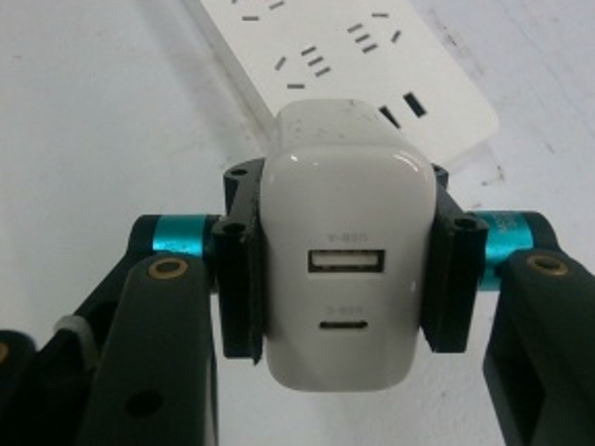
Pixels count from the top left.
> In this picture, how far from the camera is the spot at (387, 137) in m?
around 0.088m
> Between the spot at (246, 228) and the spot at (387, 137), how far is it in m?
around 0.032m
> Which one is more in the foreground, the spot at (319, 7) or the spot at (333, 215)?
the spot at (333, 215)
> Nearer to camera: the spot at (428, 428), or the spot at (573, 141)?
the spot at (428, 428)
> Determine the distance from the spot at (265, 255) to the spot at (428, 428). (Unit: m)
around 0.141m
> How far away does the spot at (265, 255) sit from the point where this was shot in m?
around 0.089m
